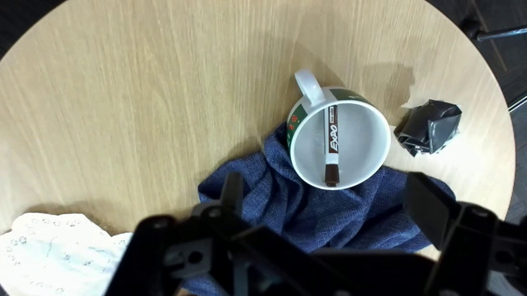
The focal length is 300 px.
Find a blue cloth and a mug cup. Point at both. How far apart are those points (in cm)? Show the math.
Blue cloth: pixel (354, 218), depth ≈ 42.2 cm
Mug cup: pixel (364, 134), depth ≈ 39.2 cm
Gap across the image ≈ 11.7 cm
Depth gap = 42.2 - 39.2 = 3.0 cm
Straight-line distance = √(gap across the image² + depth gap²) = √(11.7² + 3.0²) = 12.1 cm
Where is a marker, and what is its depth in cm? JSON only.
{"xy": [332, 179], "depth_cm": 36.9}
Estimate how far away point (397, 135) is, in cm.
44.9
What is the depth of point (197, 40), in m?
0.369
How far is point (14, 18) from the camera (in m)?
0.989
